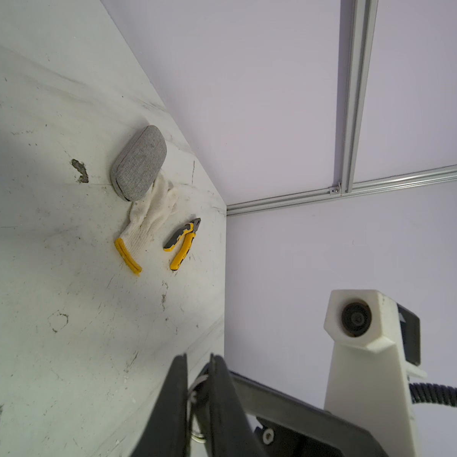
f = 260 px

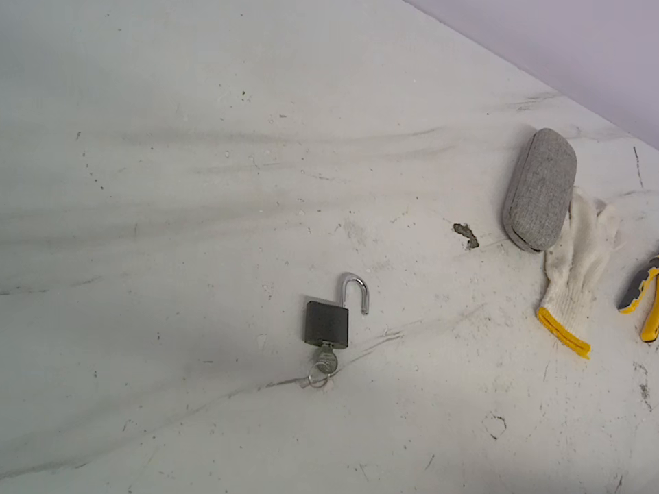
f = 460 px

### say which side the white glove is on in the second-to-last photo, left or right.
left

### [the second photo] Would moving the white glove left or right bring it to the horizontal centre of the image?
left

